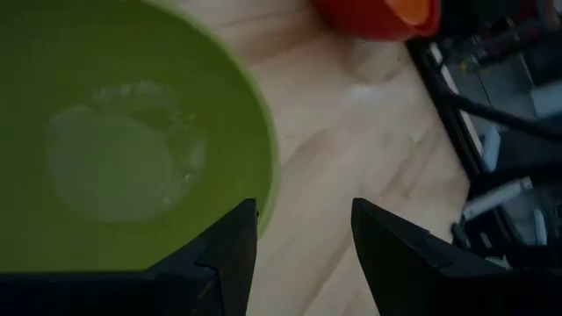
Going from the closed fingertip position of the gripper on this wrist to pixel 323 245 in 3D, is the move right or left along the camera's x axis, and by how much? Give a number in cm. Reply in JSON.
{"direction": "right", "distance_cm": 3.8}

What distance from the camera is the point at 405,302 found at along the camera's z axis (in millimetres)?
70

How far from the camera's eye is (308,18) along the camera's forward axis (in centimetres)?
41.3

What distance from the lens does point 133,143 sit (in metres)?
0.227

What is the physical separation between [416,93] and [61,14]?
60.2 centimetres

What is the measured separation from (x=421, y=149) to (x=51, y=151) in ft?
1.862

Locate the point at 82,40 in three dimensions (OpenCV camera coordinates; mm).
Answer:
(-125, -75, 176)

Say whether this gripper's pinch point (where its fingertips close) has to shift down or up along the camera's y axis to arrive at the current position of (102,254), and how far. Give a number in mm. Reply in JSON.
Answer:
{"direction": "down", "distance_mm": 45}

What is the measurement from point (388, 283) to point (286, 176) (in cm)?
24.9

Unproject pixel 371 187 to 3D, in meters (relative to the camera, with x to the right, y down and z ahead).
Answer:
(0.134, 0.040, 0.427)

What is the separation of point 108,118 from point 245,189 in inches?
4.70

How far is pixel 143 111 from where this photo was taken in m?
0.232

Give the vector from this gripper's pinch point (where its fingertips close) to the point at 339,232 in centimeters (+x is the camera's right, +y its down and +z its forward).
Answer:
(6.2, 7.2, 25.2)

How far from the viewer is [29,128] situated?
184mm

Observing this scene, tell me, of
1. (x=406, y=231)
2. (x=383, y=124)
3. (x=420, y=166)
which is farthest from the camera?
(x=420, y=166)

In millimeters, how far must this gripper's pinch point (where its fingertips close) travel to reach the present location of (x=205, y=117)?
158

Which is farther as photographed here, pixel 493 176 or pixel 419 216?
pixel 493 176

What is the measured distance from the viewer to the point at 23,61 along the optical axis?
0.523 ft

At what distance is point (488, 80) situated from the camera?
340.9cm

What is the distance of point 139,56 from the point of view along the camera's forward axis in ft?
0.679

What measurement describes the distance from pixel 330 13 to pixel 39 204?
402mm

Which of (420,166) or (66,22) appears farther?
(420,166)

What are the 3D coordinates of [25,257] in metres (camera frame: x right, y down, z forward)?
(-0.155, 0.058, 0.169)

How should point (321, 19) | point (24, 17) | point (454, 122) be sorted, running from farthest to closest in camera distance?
point (454, 122), point (321, 19), point (24, 17)

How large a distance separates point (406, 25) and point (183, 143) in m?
0.310

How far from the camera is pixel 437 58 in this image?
640mm

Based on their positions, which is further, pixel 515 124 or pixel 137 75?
pixel 515 124
